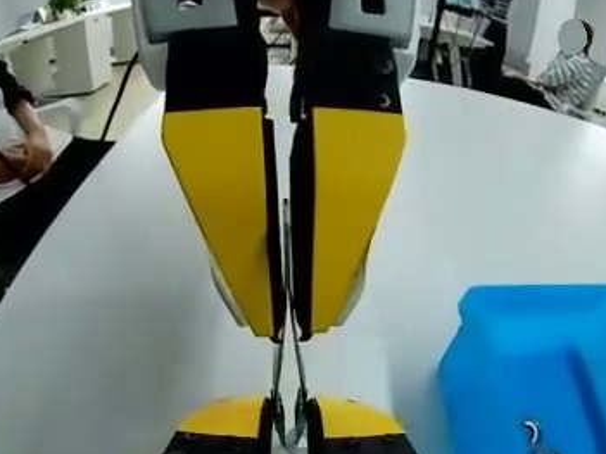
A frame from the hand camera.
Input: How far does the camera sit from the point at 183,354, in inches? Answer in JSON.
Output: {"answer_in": 6.7}
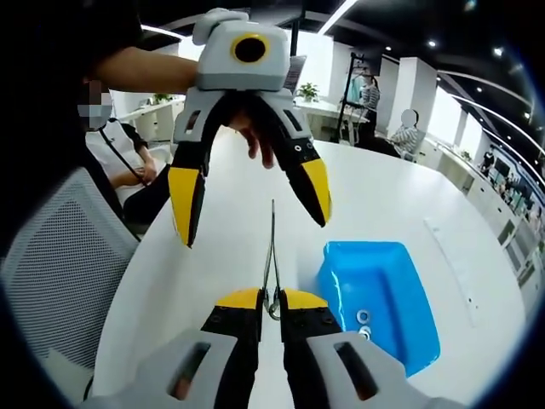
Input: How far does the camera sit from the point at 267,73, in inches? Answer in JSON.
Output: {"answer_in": 4.7}
